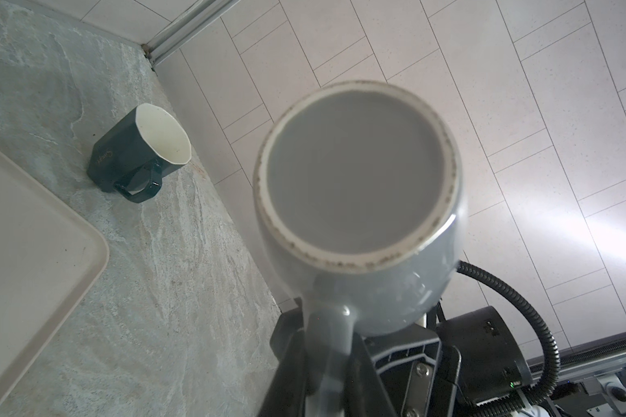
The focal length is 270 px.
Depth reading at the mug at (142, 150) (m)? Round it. 0.33
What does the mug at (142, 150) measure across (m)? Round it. 0.08
